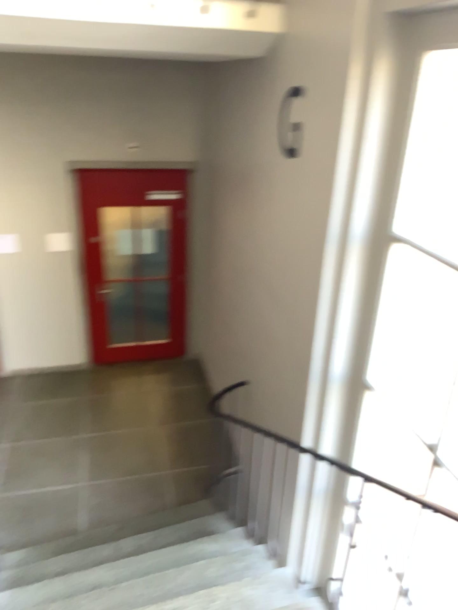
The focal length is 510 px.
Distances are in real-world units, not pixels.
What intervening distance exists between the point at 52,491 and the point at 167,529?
127 cm

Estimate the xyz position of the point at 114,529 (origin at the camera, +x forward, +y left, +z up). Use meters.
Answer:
(3.97, 0.89, -1.74)

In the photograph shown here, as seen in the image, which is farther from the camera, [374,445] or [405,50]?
[374,445]

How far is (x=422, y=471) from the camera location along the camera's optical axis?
7.64 ft

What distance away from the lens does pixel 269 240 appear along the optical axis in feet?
11.8

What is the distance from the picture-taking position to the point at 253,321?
4.10 meters

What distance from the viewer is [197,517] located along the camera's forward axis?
412 cm

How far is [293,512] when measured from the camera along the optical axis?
3.47 metres

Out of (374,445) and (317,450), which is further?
(317,450)

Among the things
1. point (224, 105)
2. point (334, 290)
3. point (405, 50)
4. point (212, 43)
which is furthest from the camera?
point (224, 105)

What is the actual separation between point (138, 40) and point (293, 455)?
2758 millimetres

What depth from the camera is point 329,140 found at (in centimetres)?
260

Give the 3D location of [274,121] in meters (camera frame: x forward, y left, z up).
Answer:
(3.33, -0.29, 1.18)

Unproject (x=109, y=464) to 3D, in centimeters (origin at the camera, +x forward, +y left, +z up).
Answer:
(481, 112, -151)

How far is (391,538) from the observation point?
2529mm

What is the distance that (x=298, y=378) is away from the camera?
3.21 m

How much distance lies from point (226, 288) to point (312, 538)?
2.25m

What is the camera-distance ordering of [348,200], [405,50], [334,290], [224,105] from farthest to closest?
[224,105] > [334,290] > [348,200] > [405,50]

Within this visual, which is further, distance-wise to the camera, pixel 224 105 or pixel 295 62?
pixel 224 105

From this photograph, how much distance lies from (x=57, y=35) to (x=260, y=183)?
1.60 metres

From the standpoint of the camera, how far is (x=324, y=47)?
2570mm

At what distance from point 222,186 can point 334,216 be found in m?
2.32

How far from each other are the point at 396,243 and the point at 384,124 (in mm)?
571
